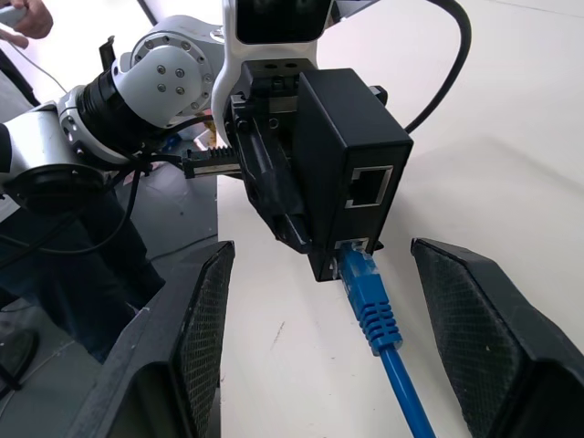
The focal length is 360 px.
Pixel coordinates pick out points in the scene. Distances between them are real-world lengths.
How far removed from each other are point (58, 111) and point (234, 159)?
0.173 m

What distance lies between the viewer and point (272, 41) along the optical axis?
0.160 m

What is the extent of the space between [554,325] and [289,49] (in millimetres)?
151

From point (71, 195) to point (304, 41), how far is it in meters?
0.219

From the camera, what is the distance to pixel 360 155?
9.2cm

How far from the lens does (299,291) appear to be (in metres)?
0.236

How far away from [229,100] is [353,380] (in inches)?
5.97

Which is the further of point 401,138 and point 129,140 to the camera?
point 129,140

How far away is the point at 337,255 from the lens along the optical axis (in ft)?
0.388

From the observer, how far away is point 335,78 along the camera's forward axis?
114mm

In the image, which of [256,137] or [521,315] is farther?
[256,137]

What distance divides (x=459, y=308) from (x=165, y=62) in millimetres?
216

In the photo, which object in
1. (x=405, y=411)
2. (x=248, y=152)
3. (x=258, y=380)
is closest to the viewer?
(x=405, y=411)

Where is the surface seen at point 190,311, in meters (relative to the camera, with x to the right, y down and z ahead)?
(-0.018, 0.017, 0.067)

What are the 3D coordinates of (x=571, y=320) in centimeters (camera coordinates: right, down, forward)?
(12.3, 4.4, 15.3)

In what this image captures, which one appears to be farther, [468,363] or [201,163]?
[201,163]

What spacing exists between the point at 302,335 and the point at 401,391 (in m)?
0.128

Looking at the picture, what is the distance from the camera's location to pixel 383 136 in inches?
3.68

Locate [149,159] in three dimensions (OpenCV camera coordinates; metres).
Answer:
(-0.111, -0.048, 0.289)

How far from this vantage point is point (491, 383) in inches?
2.55

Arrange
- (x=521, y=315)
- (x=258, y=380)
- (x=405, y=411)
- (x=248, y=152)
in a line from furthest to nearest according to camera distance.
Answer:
(x=258, y=380)
(x=248, y=152)
(x=405, y=411)
(x=521, y=315)

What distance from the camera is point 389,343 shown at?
0.094 metres

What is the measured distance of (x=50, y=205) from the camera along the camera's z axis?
10.89 inches
